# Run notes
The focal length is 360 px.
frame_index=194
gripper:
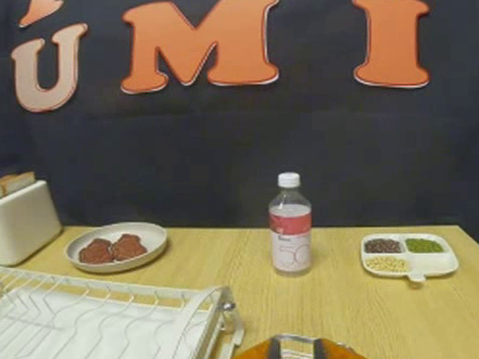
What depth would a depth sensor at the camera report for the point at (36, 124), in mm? Approx. 820 mm.
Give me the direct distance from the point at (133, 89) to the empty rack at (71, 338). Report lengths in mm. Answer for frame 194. Approx. 583 mm.
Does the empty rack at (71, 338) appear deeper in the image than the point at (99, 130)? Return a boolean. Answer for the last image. False
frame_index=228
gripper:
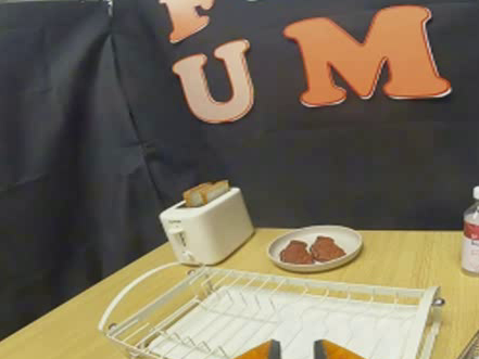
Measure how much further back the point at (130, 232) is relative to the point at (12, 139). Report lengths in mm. Approx. 200 mm.
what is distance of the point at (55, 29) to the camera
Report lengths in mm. Approx. 1026 mm.
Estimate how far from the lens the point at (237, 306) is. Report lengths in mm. Approx. 584 mm.
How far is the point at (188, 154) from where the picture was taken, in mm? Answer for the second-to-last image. Approx. 754 mm.
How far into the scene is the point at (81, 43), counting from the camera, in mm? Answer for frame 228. Approx. 1095 mm.
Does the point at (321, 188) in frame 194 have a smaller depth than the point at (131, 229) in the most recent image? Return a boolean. True
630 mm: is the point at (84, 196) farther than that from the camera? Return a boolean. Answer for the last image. True
